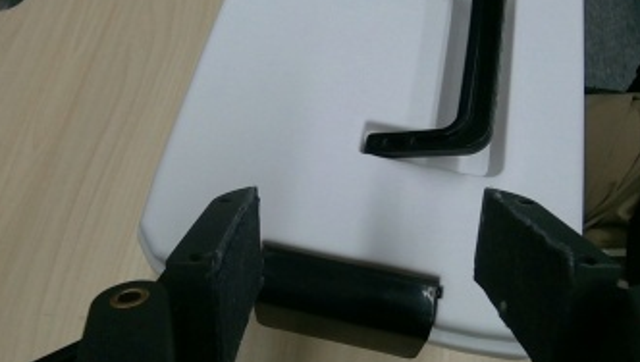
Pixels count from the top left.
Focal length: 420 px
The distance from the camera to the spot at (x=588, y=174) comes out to 413 millimeters.
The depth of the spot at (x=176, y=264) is 70 millimeters.
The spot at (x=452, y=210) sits 170 millimeters from the camera.
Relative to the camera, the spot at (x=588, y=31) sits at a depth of 1120 millimeters.
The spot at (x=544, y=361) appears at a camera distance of 75 millimeters.
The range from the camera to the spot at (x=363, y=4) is 216 millimeters.
